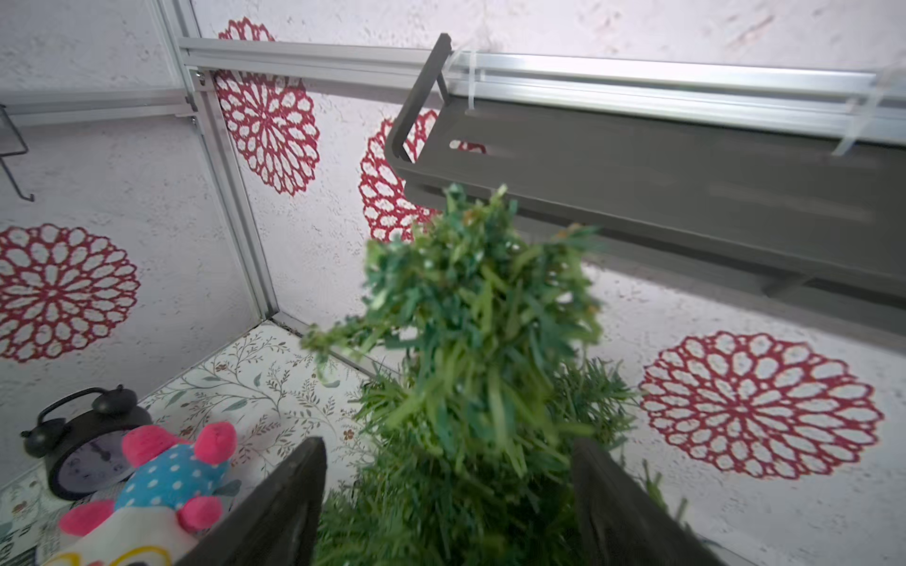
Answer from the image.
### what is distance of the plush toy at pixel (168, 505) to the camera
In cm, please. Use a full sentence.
From the look of it, the plush toy at pixel (168, 505) is 31.6 cm from the camera.

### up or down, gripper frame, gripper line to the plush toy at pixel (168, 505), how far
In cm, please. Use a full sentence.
According to the wrist camera, the plush toy at pixel (168, 505) sits relative to the claw's center line at 24.4 cm down.

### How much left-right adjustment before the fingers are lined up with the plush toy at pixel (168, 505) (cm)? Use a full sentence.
Measured left/right from the fingertips, the plush toy at pixel (168, 505) sits 28.2 cm left.

